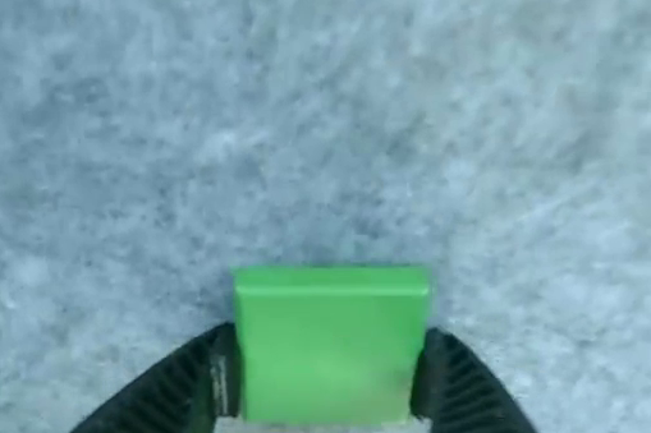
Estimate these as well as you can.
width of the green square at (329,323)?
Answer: That'd be about 3 centimetres.
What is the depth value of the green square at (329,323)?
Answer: Somewhere near 10 centimetres.
